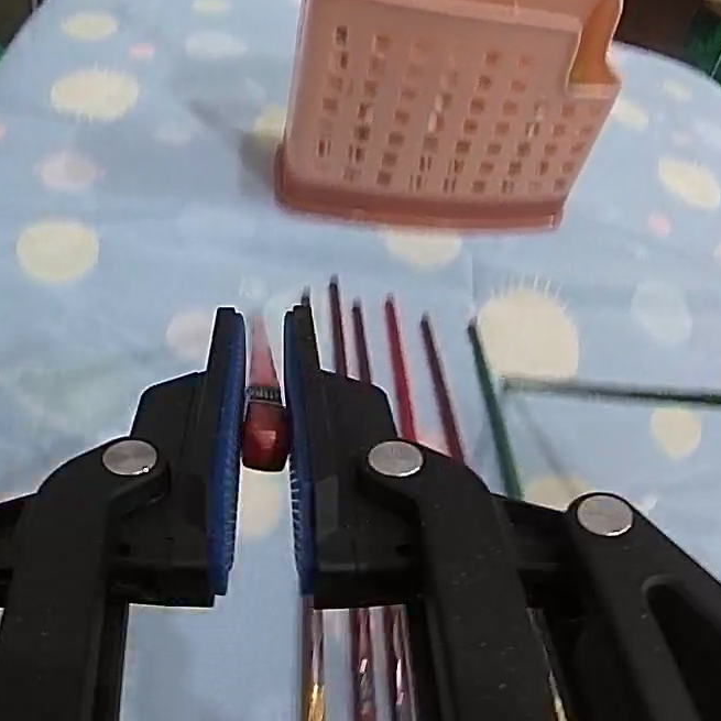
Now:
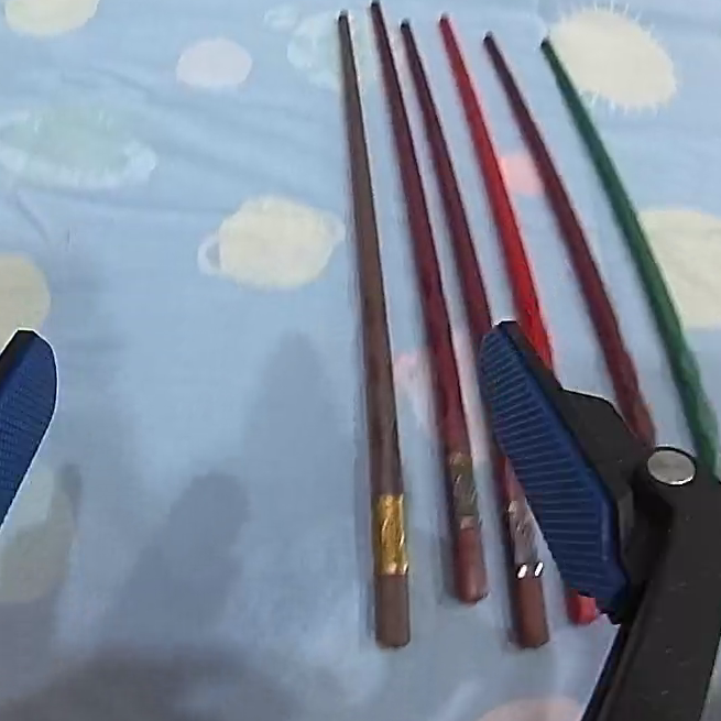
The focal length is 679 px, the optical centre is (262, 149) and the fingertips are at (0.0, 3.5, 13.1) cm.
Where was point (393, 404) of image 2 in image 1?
[321, 624]
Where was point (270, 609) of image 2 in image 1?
out of view
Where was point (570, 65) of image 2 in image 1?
[490, 346]
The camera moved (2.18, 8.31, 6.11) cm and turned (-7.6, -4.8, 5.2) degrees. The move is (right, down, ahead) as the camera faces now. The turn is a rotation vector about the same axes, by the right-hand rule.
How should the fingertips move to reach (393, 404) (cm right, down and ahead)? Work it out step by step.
Match in image 1: (321, 624)
Lens distortion: too large to triangulate
Depth by eye ≈ 17.5 cm
Right of the camera ≈ 3.6 cm
Down from the camera ≈ 7.0 cm
Offset = (right, down, depth) − fingertips = (3.6, 7.0, 17.5) − (0.0, 3.5, 13.1) = (3.6, 3.5, 4.4) cm
Between the fingers? no
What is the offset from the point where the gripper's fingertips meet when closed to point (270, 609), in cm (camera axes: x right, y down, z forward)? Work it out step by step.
Match in image 1: out of view, so can't triangulate
Depth by eye ≈ 13.9 cm
Right of the camera ≈ 0.2 cm
Down from the camera ≈ 11.3 cm
Offset = (right, down, depth) − fingertips = (0.2, 11.3, 13.9) − (0.0, 3.5, 13.1) = (0.2, 7.8, 0.8) cm
Between the fingers? no
